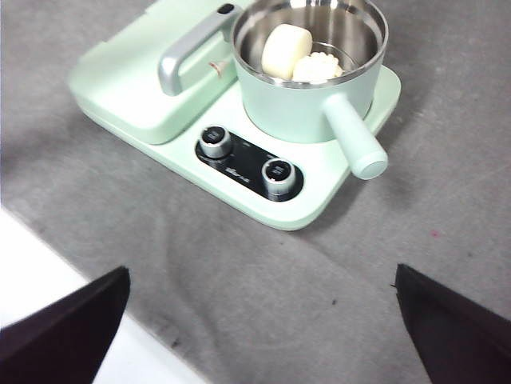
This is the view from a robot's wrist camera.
1. relative position of the smooth bun at pixel (x=285, y=50) wrt fingertips in gripper coords
a. left: 2.5 centimetres, then down: 7.3 centimetres, then forward: 30.9 centimetres
b. left: 2.5 centimetres, then up: 7.3 centimetres, then forward: 30.9 centimetres
c. right: 2.5 centimetres, then up: 7.3 centimetres, then forward: 30.9 centimetres
d. right: 2.5 centimetres, then down: 7.3 centimetres, then forward: 30.9 centimetres
c
2. The long straight handle: left or right of the hand?
a. left
b. right
b
3. In the image from the wrist camera, what shift lines the gripper up on the flat grill plate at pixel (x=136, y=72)?
a. right: 15.0 centimetres, then up: 4.8 centimetres
b. left: 15.0 centimetres, then down: 4.8 centimetres
c. left: 15.0 centimetres, then up: 4.8 centimetres
d. right: 15.0 centimetres, then down: 4.8 centimetres
c
4. to point at the ridged bun at pixel (x=318, y=67) how must the gripper move in left right and up down
a. left: 5.9 centimetres, then up: 5.6 centimetres
b. right: 5.9 centimetres, then up: 5.6 centimetres
c. right: 5.9 centimetres, then down: 5.6 centimetres
d. left: 5.9 centimetres, then down: 5.6 centimetres
b
5. vertical gripper-frame offset to the long straight handle?
up: 0.2 centimetres
